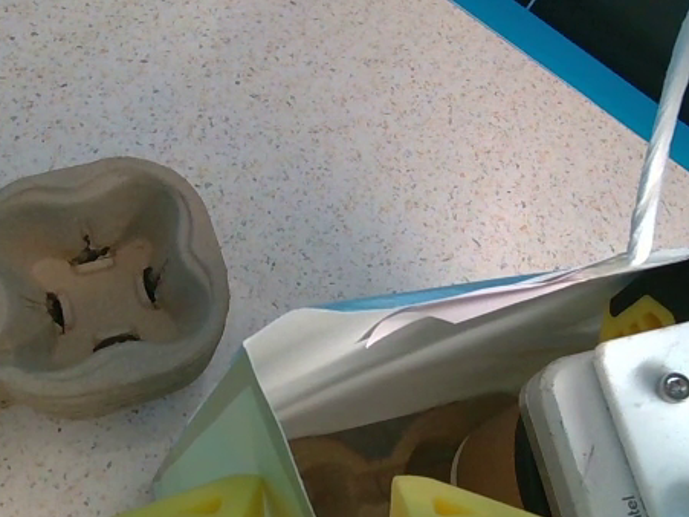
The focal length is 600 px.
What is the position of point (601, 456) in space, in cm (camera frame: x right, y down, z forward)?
(4.7, 3.6, 10.9)

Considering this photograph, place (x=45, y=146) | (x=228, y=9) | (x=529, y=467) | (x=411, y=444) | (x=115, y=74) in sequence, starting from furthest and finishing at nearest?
(x=228, y=9) → (x=115, y=74) → (x=45, y=146) → (x=411, y=444) → (x=529, y=467)

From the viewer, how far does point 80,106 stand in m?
0.389

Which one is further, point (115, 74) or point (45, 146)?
point (115, 74)

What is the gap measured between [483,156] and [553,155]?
0.067m

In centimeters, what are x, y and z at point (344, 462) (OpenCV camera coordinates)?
(0.0, 10.3, 29.5)

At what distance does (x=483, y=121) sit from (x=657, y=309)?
0.341 meters

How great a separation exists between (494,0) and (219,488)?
58.0 centimetres

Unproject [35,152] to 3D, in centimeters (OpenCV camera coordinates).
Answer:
(-19.4, -6.7, 36.7)

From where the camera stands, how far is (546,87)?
20.89 inches

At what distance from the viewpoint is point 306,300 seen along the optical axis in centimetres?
37.8

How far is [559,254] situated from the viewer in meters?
0.455

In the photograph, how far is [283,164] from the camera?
417mm

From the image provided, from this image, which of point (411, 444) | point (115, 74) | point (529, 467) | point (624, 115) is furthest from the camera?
point (624, 115)

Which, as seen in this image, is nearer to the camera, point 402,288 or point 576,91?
point 402,288

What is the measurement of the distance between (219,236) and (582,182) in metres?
0.301

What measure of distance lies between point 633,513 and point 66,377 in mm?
206

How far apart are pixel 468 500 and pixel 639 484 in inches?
1.74

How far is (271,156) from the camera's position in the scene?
41.7 centimetres

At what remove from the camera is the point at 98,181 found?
26.5cm

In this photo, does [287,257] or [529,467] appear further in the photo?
[287,257]

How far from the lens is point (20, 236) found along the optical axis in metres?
0.259

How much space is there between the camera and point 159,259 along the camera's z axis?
0.288m
